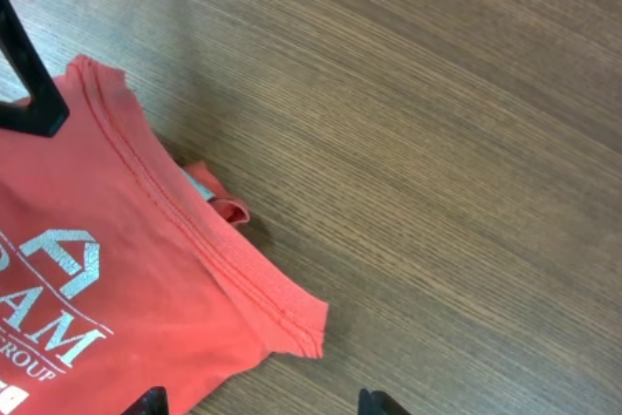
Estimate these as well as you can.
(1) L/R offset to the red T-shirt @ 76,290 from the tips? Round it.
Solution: left by 0.11m
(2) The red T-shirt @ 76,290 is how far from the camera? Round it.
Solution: 0.25m
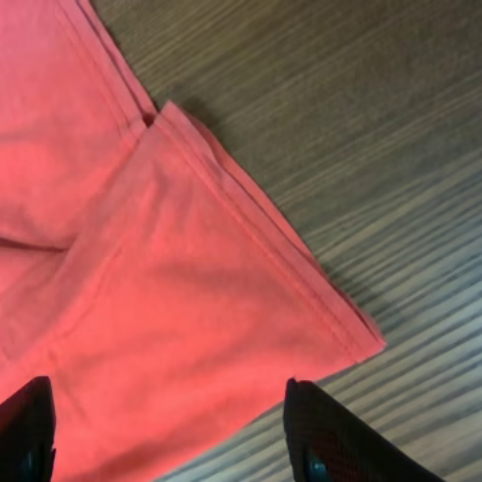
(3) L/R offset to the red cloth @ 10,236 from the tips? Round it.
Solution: left by 0.10m
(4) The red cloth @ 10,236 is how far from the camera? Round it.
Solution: 0.26m
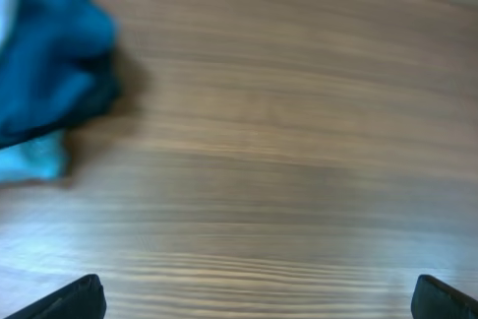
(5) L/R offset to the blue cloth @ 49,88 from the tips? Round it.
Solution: left by 0.19m
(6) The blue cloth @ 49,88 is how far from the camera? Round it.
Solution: 0.29m
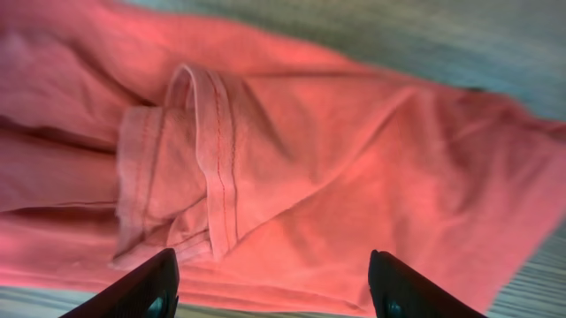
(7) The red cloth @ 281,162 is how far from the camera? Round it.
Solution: 0.16m
